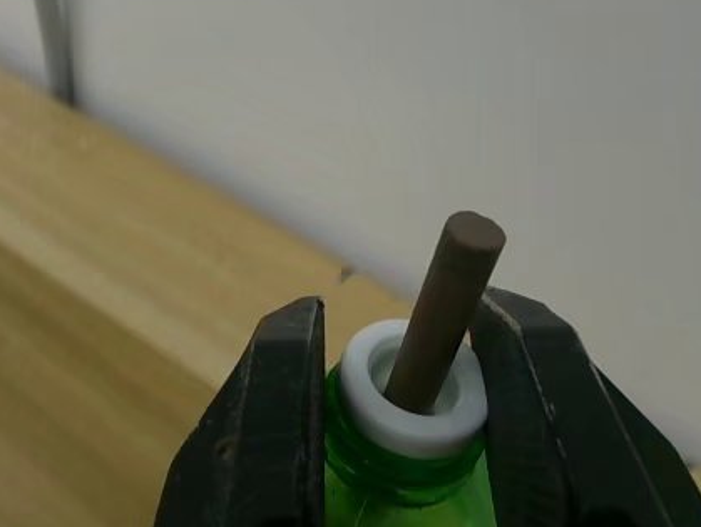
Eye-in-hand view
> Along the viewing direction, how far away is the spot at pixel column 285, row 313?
8.8cm
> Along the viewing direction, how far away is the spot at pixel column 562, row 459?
6.5cm
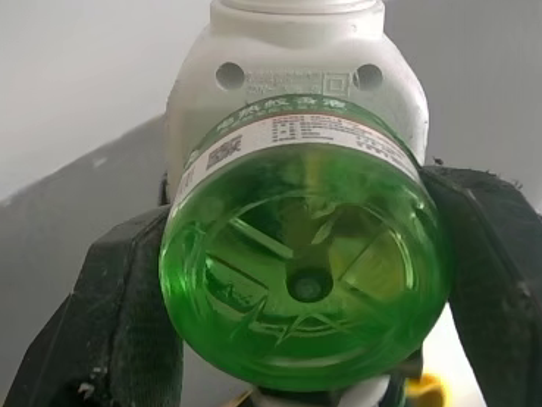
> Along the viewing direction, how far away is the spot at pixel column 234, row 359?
8.7cm
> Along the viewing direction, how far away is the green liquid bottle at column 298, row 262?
8.6cm
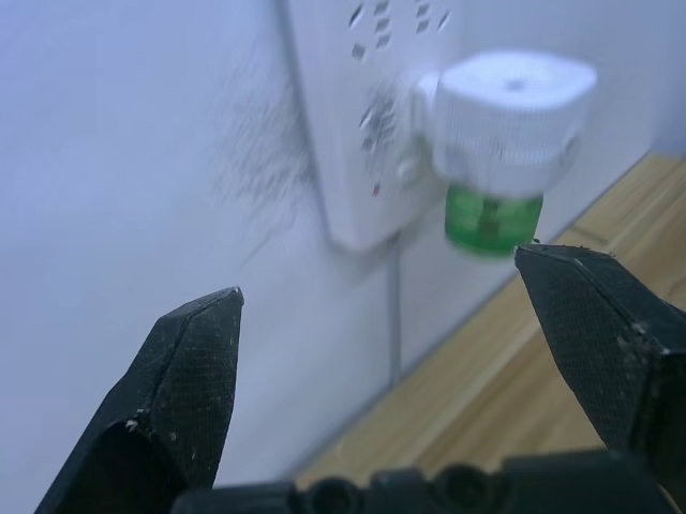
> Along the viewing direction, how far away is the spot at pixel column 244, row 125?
16.8cm
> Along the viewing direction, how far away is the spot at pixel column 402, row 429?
29.1cm
